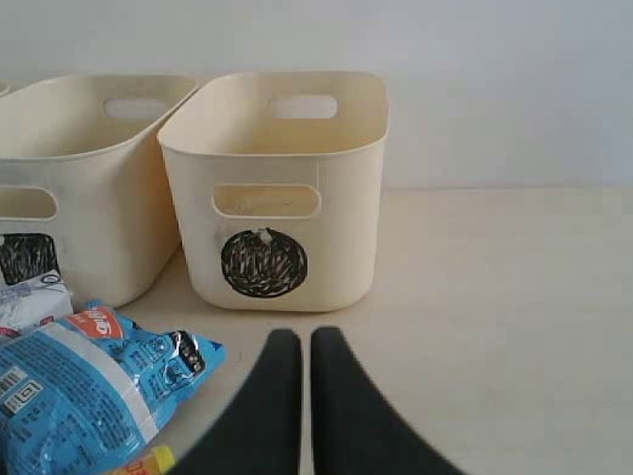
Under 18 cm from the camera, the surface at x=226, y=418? Yes.
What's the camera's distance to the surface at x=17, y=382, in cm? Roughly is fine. Close to 35 cm.
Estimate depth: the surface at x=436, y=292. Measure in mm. It's 514 mm away.
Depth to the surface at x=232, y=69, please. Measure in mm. Roughly 630 mm.
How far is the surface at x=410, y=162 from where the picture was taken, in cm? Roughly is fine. Depth: 68 cm.
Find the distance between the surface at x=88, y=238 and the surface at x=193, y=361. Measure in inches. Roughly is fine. 6 in or so.
